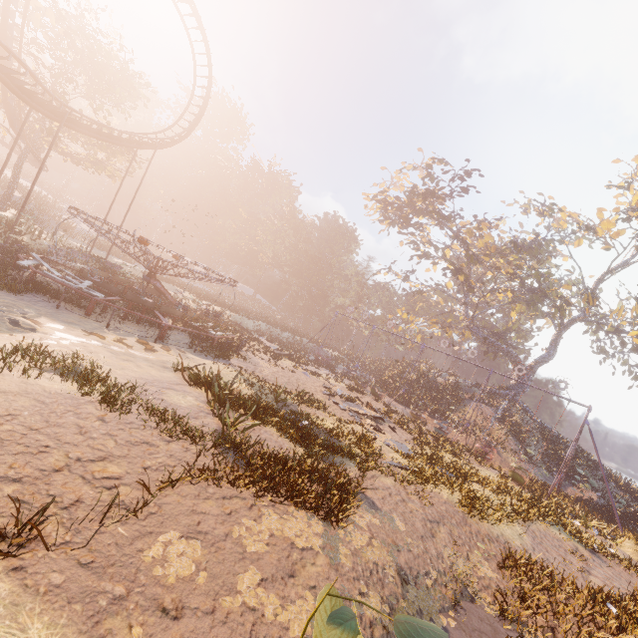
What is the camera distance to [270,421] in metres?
10.8

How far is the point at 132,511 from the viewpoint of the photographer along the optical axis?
482cm

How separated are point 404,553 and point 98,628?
593 cm

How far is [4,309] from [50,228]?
32.8m

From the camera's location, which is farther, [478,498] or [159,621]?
[478,498]

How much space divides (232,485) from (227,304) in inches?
1467

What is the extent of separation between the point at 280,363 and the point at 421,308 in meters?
48.5

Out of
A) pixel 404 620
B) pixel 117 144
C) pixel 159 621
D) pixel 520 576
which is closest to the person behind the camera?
pixel 404 620

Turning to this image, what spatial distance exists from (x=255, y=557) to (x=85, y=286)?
1494 cm

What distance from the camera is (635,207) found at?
1390 inches

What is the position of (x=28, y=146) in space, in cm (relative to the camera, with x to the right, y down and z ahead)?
(-2733, -1627, 3000)

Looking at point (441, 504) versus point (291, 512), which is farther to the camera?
point (441, 504)

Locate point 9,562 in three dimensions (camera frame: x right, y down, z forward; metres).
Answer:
(-3.42, 2.70, 3.53)

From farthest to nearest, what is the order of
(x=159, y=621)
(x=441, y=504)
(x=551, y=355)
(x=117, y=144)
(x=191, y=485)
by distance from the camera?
(x=551, y=355), (x=117, y=144), (x=441, y=504), (x=191, y=485), (x=159, y=621)

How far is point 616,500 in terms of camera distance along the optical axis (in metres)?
26.7

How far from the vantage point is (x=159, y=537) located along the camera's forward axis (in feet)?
15.2

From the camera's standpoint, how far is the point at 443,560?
302 inches

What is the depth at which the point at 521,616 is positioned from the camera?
23.5ft

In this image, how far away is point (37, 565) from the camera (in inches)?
143

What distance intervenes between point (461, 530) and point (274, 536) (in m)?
6.64

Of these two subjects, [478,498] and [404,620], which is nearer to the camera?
[404,620]

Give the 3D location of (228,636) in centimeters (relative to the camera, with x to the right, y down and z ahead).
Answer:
(-108, 379, 381)

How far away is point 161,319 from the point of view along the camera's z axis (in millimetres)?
16094
